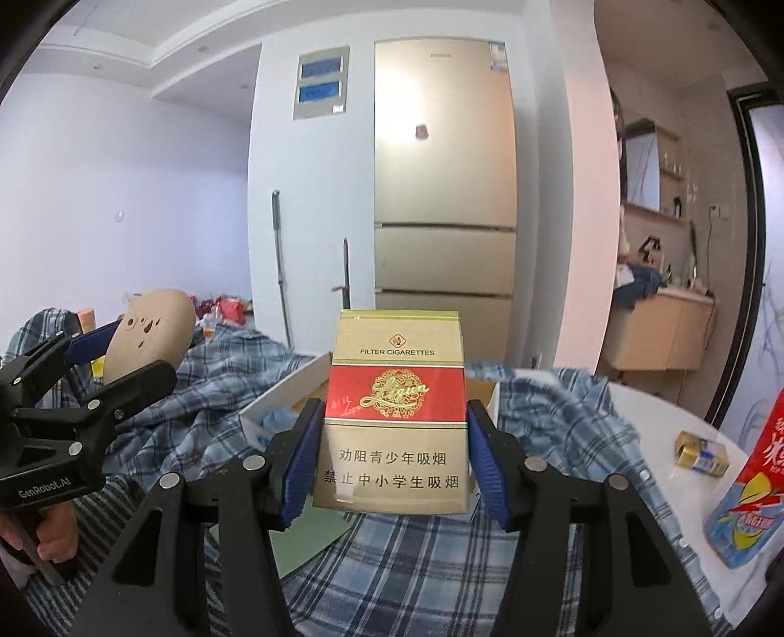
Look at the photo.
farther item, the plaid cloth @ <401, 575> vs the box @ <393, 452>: the plaid cloth
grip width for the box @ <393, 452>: 0.053 m
